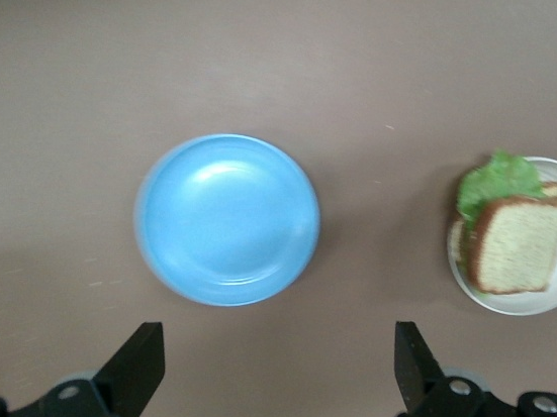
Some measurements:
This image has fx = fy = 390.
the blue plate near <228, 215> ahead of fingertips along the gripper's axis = 29.3 cm.
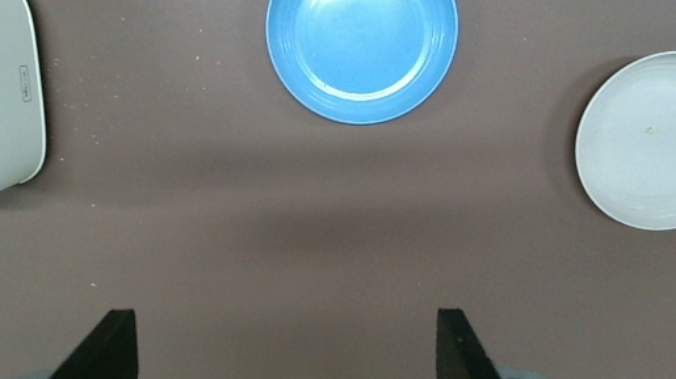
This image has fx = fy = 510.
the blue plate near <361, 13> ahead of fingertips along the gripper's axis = 39.0 cm.
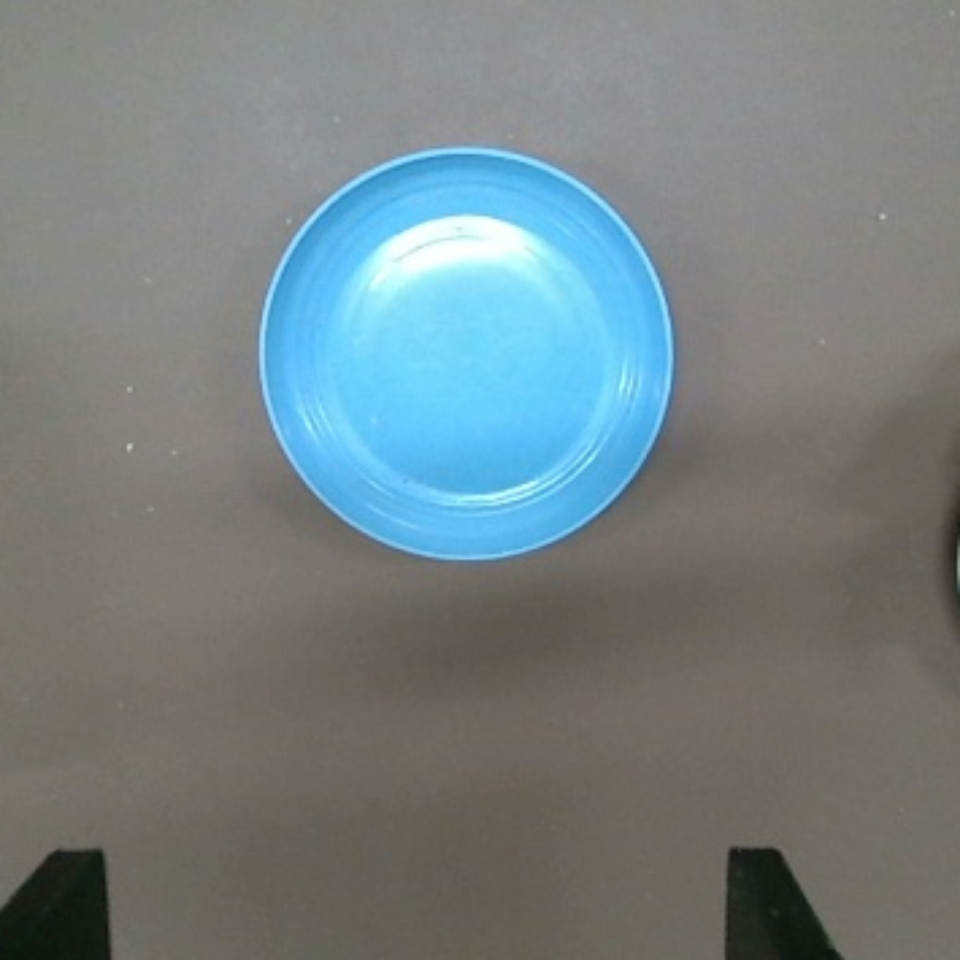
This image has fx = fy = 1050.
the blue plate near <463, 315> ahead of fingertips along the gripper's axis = 36.3 cm.
